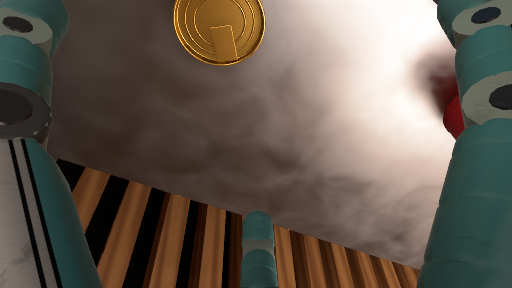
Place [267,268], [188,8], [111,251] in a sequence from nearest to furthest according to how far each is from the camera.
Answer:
1. [267,268]
2. [188,8]
3. [111,251]

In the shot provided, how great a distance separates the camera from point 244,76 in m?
0.28

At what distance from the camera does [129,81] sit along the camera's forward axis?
0.908 feet

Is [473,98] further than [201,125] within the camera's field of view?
No

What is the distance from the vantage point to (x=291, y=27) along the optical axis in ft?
0.81

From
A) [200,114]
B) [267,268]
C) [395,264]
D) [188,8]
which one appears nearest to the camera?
[267,268]

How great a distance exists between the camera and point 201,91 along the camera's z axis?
0.935ft

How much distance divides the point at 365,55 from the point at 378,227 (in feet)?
0.88

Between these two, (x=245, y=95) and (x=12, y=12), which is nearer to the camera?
(x=12, y=12)

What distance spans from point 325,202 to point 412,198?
10.9 cm

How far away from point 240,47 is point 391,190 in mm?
275

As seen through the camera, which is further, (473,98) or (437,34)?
(437,34)

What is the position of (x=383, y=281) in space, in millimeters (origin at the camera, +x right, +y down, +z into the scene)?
(529, 570, 1304)

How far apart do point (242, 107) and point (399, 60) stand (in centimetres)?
14.3

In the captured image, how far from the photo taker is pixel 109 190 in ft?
3.69

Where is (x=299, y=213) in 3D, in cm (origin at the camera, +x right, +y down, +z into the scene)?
(5.7, 9.1, 41.1)

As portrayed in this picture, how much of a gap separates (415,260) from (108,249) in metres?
0.73

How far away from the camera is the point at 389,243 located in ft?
1.52

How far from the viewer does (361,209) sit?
408 mm

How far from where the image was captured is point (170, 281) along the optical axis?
852 mm

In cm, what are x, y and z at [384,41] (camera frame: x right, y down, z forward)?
(10.5, -8.4, 25.7)

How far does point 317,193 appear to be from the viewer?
0.38m

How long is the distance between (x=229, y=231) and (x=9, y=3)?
1.24m
